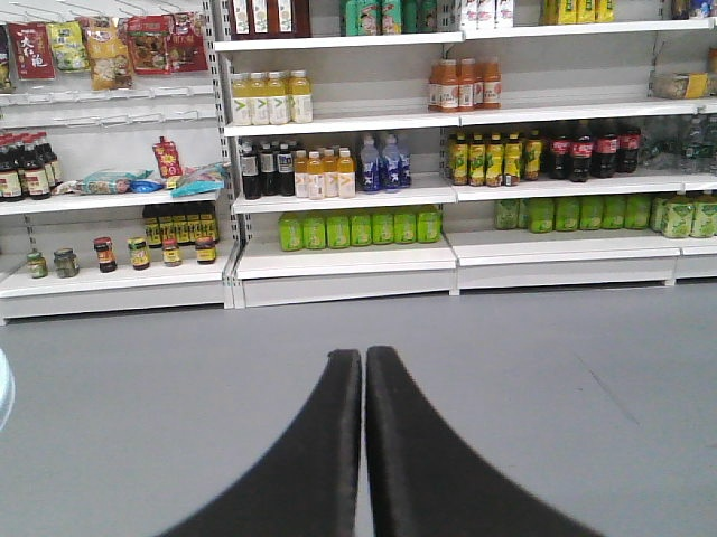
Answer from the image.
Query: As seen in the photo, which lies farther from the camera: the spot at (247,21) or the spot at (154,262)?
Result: the spot at (154,262)
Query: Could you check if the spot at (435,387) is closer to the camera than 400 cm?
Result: yes
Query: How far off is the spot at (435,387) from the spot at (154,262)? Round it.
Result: about 132 cm
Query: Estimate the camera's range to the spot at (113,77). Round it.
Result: about 225 cm
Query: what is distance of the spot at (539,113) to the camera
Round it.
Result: about 206 cm
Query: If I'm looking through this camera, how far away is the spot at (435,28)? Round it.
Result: about 221 cm
